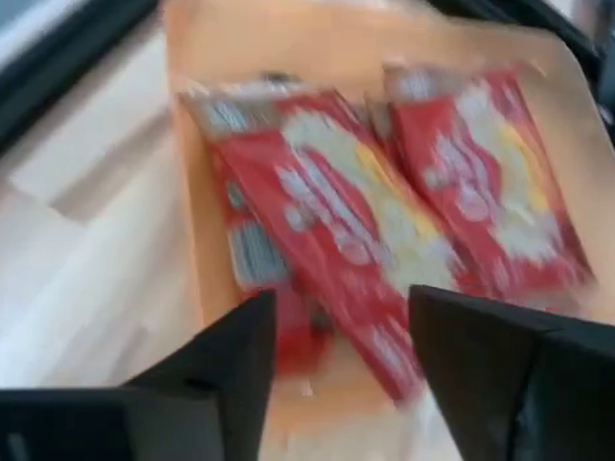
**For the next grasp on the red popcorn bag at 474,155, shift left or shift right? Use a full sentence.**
Relative to the end effector, the red popcorn bag at 474,155 falls on the right.

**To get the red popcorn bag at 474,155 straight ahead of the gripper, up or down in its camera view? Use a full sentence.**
In the wrist camera frame, the gripper points at the red popcorn bag at 474,155 by going up.

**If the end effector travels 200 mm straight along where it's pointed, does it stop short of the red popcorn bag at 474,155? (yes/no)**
No.

